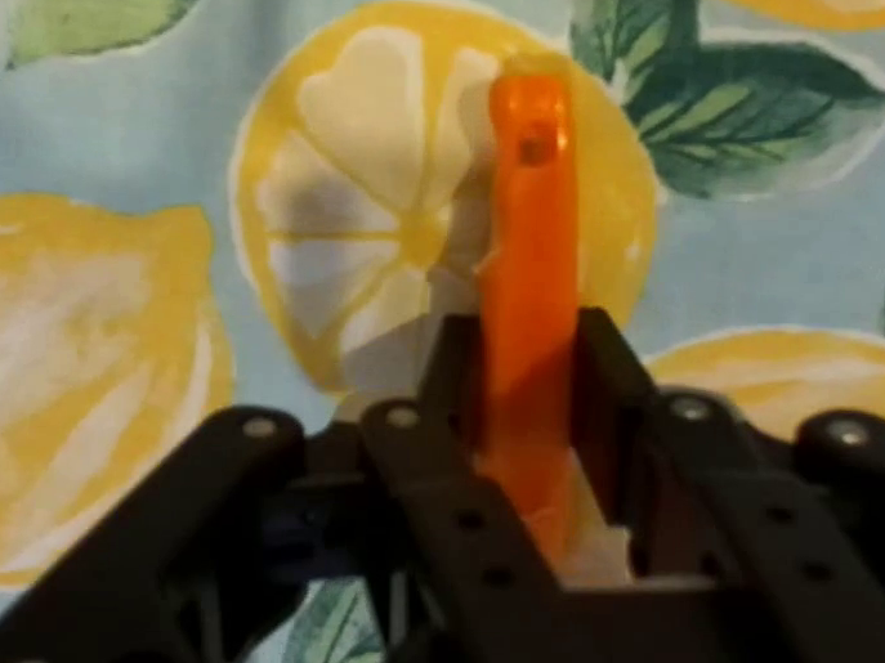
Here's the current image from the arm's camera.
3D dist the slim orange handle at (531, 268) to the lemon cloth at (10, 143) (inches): 3.6
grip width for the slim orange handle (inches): 0.6
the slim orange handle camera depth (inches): 6.0
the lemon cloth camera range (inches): 6.5
